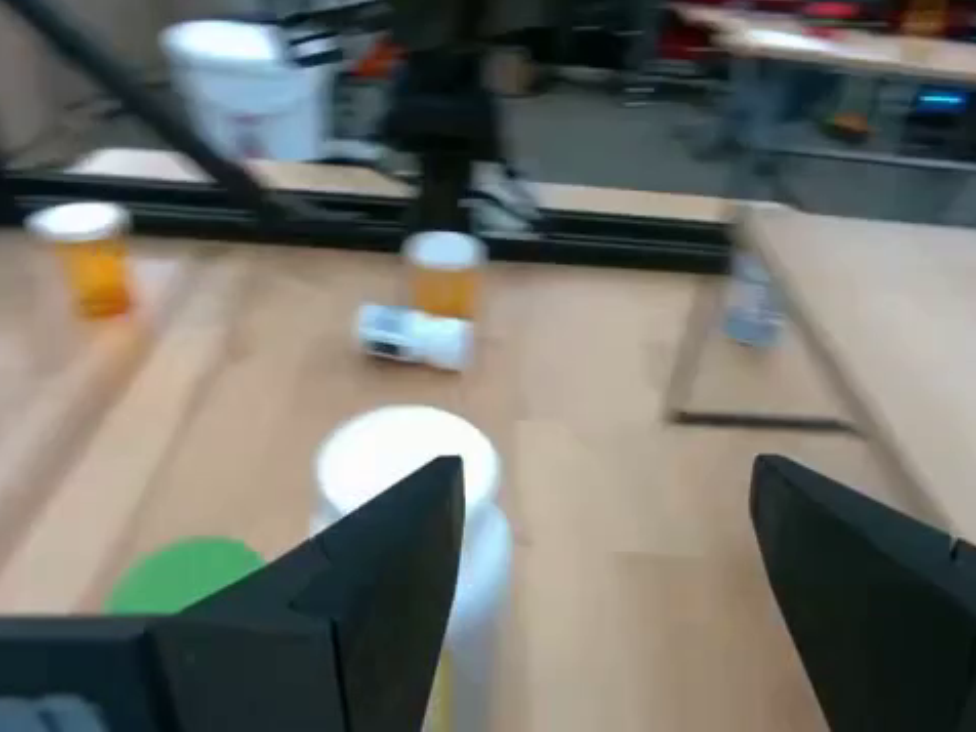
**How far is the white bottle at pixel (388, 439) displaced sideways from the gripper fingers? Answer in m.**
Left: 0.058m

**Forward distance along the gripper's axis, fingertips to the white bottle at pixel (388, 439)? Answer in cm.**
8.7cm

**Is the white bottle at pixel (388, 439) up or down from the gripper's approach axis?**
Down

